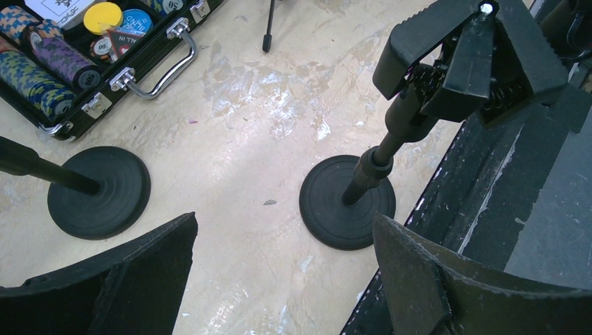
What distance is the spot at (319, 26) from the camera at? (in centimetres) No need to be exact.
approx. 42cm
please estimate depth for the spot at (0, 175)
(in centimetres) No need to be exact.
approx. 35cm
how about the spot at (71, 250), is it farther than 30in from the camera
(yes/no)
no
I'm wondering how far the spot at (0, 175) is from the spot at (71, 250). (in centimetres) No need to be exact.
approx. 13cm
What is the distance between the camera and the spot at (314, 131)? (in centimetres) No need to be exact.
approx. 38cm
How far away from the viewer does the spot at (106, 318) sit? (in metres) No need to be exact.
approx. 0.08m
